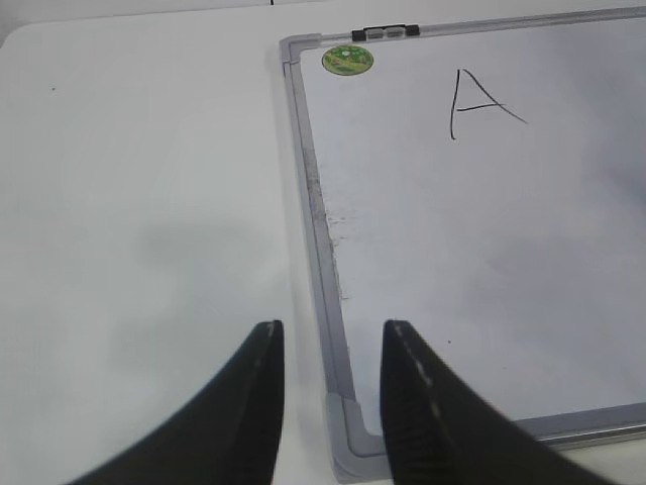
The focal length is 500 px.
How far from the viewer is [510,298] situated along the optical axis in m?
0.344

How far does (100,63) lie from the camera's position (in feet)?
1.840

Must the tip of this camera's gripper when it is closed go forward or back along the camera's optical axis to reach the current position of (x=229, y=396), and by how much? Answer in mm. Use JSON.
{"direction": "back", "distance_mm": 37}

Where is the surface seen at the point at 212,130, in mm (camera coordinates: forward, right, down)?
(481, -107, -92)

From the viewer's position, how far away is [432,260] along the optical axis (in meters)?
0.367

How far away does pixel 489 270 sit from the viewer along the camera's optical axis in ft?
1.179

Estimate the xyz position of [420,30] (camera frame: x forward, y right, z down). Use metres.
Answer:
(0.570, 0.111, -0.223)

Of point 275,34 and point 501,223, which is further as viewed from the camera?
point 275,34

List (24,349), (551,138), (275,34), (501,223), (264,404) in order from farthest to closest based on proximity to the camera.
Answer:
(275,34) > (551,138) > (501,223) > (24,349) > (264,404)

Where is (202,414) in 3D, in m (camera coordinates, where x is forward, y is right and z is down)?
(0.078, -0.019, 0.029)

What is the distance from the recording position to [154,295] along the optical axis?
1.190 feet

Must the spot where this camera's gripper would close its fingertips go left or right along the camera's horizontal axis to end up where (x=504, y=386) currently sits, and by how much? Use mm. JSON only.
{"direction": "right", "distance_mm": 108}

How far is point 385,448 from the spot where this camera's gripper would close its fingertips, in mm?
188

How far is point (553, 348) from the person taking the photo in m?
0.320

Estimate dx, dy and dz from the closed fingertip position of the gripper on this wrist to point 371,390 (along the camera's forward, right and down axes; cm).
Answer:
(18.6, 2.7, 6.6)

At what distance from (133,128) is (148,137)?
23 mm

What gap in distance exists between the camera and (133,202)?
423mm

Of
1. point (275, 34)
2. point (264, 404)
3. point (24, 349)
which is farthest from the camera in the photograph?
point (275, 34)

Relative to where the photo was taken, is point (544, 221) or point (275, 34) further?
point (275, 34)

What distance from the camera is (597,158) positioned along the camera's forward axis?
429 millimetres

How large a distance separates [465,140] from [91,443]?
1.210 feet

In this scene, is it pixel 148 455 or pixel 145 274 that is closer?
pixel 148 455

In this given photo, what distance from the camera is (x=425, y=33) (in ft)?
1.858

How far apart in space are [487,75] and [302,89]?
189mm

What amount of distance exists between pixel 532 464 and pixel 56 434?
31.7 centimetres

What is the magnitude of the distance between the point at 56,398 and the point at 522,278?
0.320 meters

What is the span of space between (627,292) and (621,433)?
10.1cm
